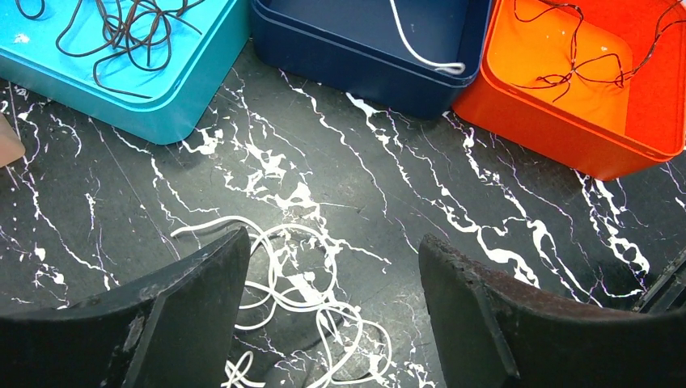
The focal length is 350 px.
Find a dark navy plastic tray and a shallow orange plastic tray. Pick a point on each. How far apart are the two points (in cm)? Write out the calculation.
Dark navy plastic tray: pixel (329, 40), depth ≈ 25.9 cm
Shallow orange plastic tray: pixel (582, 131), depth ≈ 28.2 cm
Offset in the image plane ≈ 21.5 cm
Depth offset = 28.2 − 25.9 = 2.3 cm
Distance = √(offset in the image plane² + depth offset²) = √(21.5² + 2.3²) = 21.6 cm
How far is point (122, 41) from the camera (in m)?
0.283
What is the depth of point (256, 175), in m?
0.276
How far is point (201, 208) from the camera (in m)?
0.261
